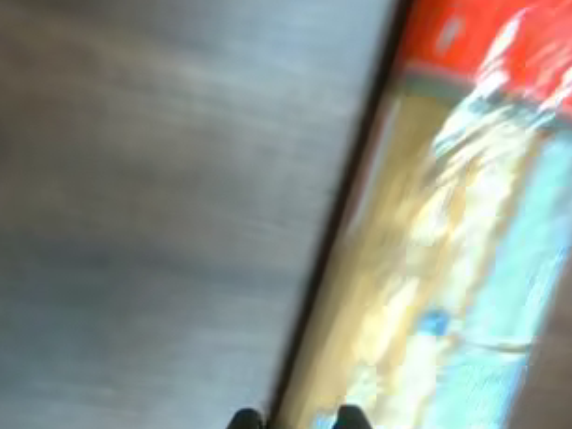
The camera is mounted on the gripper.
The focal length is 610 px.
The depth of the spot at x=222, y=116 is eight inches.
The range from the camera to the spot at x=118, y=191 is eight inches.
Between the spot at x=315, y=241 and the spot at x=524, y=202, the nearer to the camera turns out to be the spot at x=524, y=202.
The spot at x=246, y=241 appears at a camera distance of eight inches.
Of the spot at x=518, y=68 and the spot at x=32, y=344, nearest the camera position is the spot at x=518, y=68.
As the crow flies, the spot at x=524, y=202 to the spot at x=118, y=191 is five inches.
